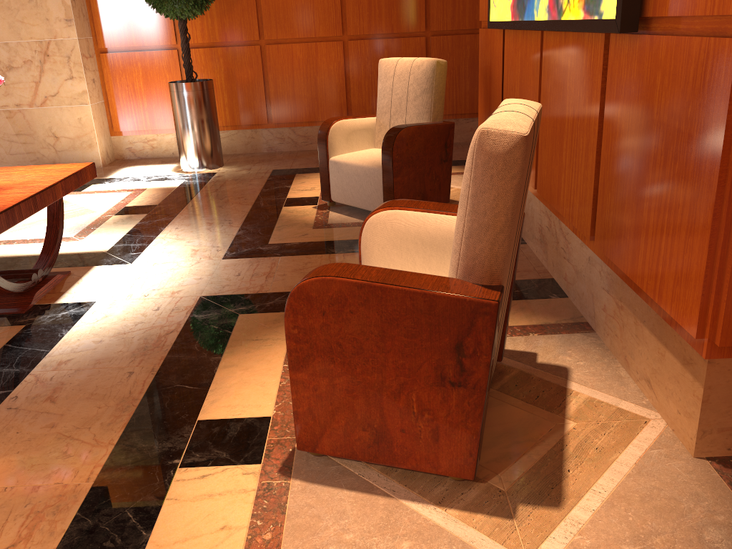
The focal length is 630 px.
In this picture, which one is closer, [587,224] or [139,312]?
[587,224]

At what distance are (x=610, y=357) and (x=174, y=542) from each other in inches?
62.7

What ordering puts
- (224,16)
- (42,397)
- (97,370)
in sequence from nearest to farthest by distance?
(42,397)
(97,370)
(224,16)

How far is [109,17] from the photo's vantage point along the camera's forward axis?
6.01 m

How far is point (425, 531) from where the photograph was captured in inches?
61.9

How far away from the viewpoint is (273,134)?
21.1 feet

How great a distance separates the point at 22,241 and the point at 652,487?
12.5ft

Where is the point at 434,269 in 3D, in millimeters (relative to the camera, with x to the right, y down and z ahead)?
(235, 71, 2177)

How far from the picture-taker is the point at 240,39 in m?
6.09

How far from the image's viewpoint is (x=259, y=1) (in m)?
6.00

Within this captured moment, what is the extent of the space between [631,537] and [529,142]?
38.5 inches

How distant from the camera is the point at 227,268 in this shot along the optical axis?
3378mm

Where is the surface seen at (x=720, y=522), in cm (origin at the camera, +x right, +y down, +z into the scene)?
(87, 67, 155)

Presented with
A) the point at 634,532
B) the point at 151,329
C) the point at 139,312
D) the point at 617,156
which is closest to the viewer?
the point at 634,532

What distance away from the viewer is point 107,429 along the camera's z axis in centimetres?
204

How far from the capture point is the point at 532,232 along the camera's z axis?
11.1 ft

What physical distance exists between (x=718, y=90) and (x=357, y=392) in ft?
3.80

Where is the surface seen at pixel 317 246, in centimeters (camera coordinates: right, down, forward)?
(-28, -1, 363)

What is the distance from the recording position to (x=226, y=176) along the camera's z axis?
5.49m

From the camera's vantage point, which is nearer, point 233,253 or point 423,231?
point 423,231

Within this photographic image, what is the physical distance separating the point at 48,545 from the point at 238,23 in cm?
533

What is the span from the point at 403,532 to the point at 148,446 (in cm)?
86
